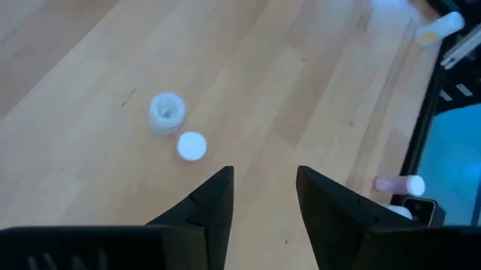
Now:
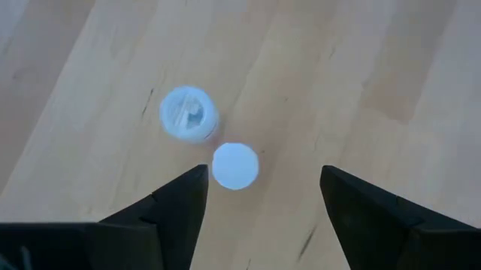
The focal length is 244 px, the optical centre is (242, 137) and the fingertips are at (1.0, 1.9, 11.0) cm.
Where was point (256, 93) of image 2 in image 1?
[207, 107]
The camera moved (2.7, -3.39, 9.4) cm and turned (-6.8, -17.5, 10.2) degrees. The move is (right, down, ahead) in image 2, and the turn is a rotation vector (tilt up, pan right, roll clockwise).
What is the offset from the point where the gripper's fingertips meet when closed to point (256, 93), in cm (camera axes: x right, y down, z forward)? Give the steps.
Match in image 1: (207, 107)
Lens distortion: small
With the camera's turn undone = (207, 107) rotated by (6.8, 17.5, -10.2) degrees = (274, 77)
Parallax in x = 274 − 256 = 18 px
Pixels from centre = 274 − 242 = 32 px
Depth = (focal length × move right − pixels from centre × move ahead) ÷ parallax = (244 × 2.7 − 32 × 9.4) ÷ 18 = (658.8 − 300.8) ÷ 18 = 358 ÷ 18 = 19.9 cm
Right of the camera = (x − centre x) × depth ÷ focal length = (256 − 242) × 19.9 ÷ 244 = 1.1 cm
Down from the camera = (y − centre y) × depth ÷ focal length = (93 − 137) × 19.9 ÷ 244 = -3.6 cm
From the fingertips = (right, down, depth) − fingertips = (1.1, -3.6, 19.9) − (1.0, 1.9, 11.0) = (0.1, -5.5, 8.9) cm
Would the fingertips close on that exact spot? no
